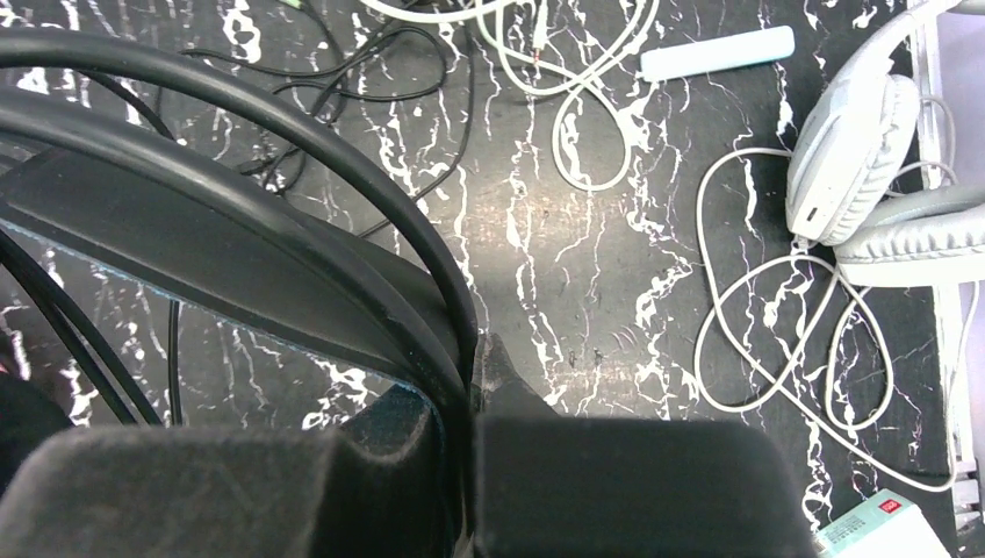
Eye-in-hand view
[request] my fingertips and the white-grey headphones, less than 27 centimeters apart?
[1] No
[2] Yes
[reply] [1]
